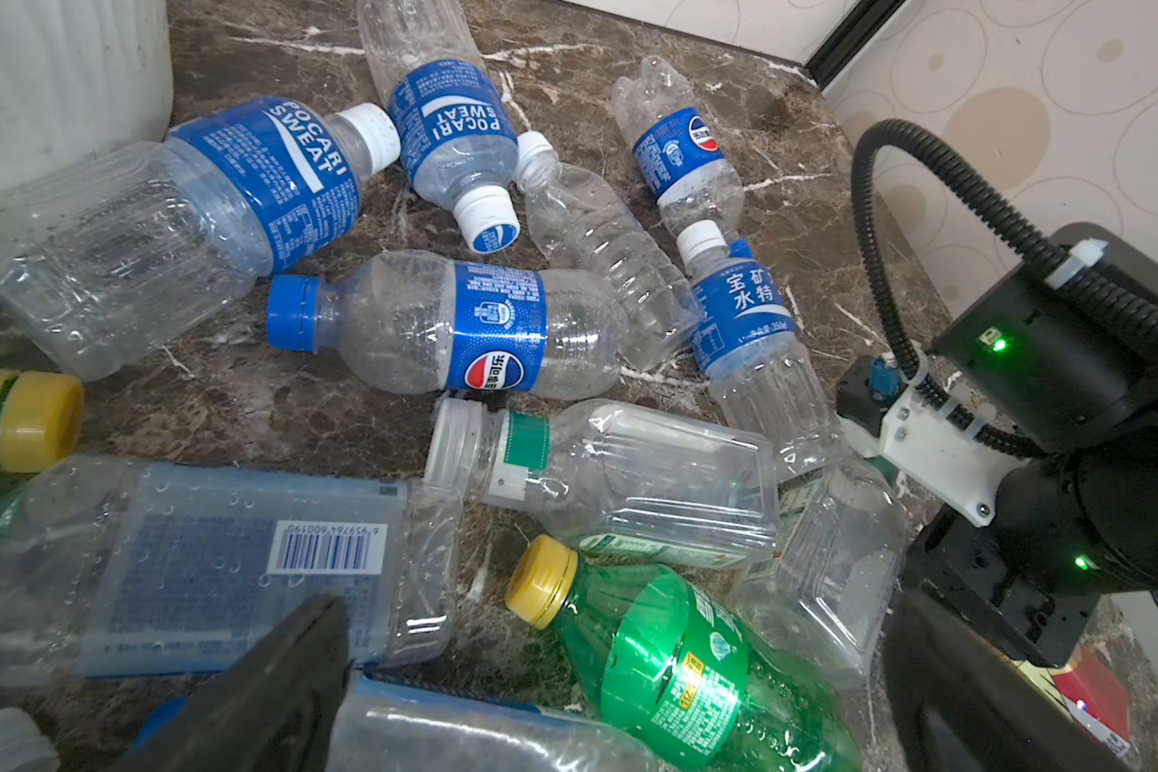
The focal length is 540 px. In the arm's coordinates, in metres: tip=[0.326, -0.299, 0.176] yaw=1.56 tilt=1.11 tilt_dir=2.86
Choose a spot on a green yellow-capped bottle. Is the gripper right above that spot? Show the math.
Green yellow-capped bottle: pixel (681, 666)
Going straight down, the gripper lands at: (413, 672)
Gap right in the picture ≈ 0.087 m
Gap up in the picture ≈ 0.001 m
Picture right, in the arm's axes = (cos(yaw), sin(yaw)) = (cos(1.56), sin(1.56)) = (0.011, 1.000)
Picture up, in the arm's axes = (-sin(yaw), cos(yaw)) = (-1.000, 0.011)
Move = gap right × picture right + gap up × picture up = 0.087 × (0.011, 1.000) + 0.001 × (-1.000, 0.011) = (0.000, 0.087) m
Target = tip + move = (0.326, -0.299) + (0.000, 0.087) = (0.326, -0.212) m
Length of the move = √(0.000² + 0.087²) = 0.087 m
Lined up (within 0.02 m)? 0.087 ≥ 0.02, so no
